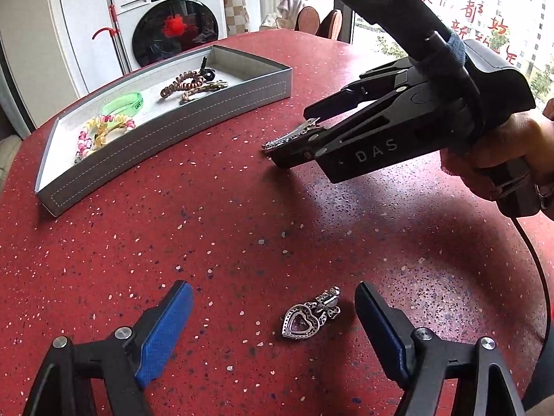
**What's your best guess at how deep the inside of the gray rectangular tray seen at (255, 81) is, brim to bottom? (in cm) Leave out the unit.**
3.1

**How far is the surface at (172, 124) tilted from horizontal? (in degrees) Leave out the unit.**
86

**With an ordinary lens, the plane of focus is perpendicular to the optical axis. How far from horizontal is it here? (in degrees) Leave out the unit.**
38

